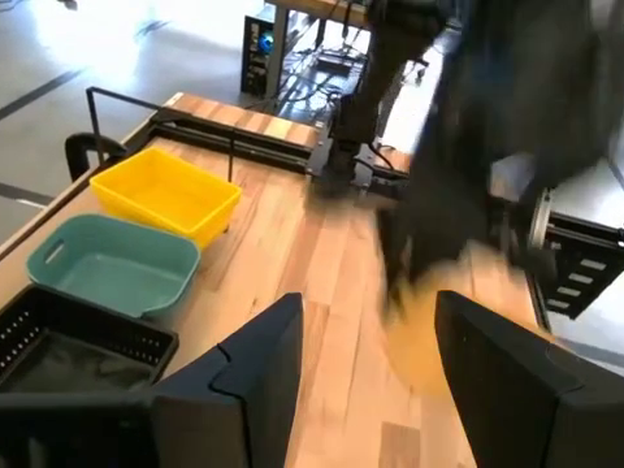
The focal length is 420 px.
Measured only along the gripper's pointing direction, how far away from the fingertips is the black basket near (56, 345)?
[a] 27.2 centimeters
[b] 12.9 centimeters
[a] 27.2 centimeters

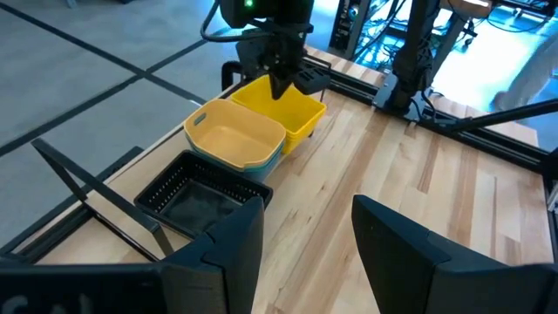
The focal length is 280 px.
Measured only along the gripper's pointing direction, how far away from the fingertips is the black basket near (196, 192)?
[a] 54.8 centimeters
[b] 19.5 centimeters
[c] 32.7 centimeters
[c] 32.7 centimeters

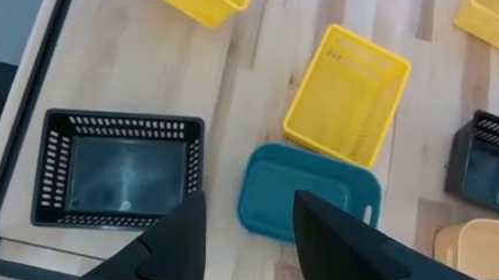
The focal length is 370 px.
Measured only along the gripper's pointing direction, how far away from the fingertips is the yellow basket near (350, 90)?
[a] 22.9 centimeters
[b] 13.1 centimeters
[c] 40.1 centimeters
[c] 40.1 centimeters

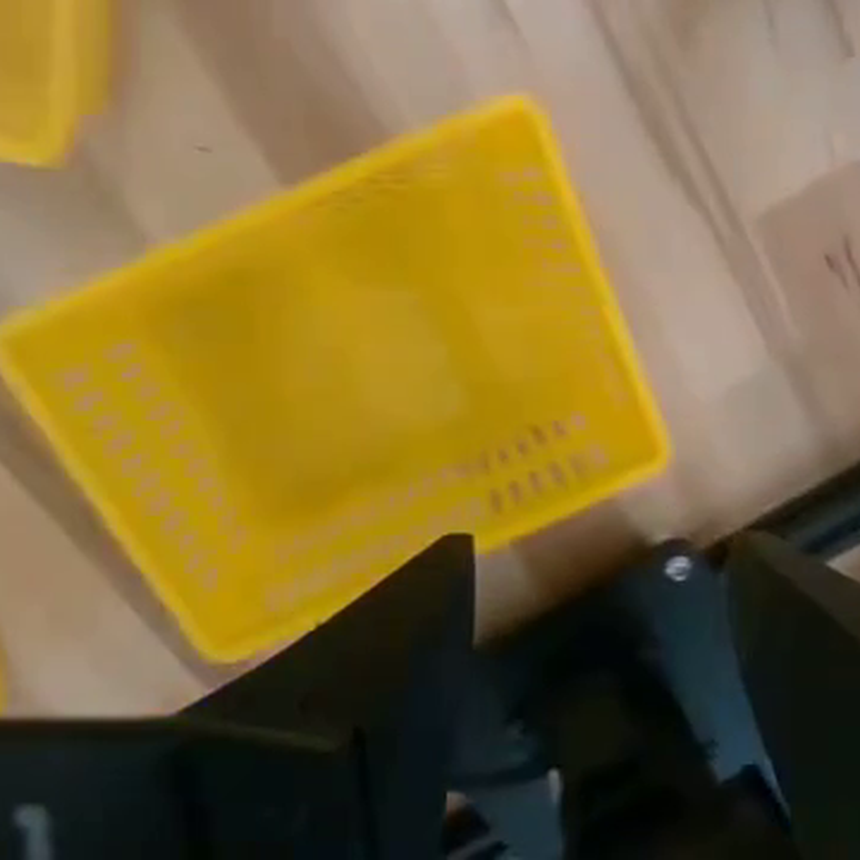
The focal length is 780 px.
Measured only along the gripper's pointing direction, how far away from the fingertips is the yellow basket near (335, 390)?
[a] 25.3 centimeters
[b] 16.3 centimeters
[b] 16.3 centimeters

